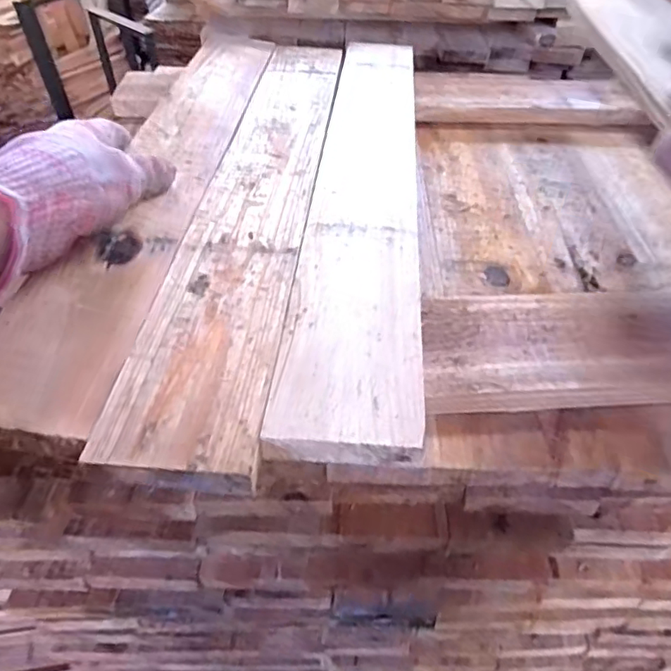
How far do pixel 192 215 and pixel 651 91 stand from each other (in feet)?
1.091

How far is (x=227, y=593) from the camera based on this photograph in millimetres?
409

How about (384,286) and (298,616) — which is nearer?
(384,286)

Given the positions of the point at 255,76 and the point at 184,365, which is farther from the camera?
the point at 255,76

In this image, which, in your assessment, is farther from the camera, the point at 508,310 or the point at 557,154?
the point at 557,154

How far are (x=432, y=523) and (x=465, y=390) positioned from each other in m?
0.090

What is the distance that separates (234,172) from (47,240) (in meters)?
0.142

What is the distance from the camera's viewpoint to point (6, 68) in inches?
90.12

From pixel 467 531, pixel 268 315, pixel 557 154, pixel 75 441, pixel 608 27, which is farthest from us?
pixel 557 154

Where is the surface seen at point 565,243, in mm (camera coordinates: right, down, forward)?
(169, -69, 400)

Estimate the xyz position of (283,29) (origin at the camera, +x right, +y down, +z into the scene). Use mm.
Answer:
(-69, -404, 697)

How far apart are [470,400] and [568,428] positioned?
55 millimetres

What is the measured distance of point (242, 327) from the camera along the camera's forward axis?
29.3 cm

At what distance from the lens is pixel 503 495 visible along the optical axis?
307 millimetres

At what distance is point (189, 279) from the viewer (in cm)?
31.8

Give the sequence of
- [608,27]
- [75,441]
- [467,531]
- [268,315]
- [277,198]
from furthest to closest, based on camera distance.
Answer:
1. [608,27]
2. [277,198]
3. [467,531]
4. [268,315]
5. [75,441]

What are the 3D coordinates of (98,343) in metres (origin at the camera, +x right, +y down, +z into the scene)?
(-0.117, 0.002, 0.284)

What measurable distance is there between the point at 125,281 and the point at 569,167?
1.244 ft

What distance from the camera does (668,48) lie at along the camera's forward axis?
0.396 meters

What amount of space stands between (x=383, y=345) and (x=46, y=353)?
162 mm

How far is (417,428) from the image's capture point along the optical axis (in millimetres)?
253

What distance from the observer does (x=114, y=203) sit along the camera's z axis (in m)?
0.320

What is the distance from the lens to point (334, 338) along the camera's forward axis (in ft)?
0.946
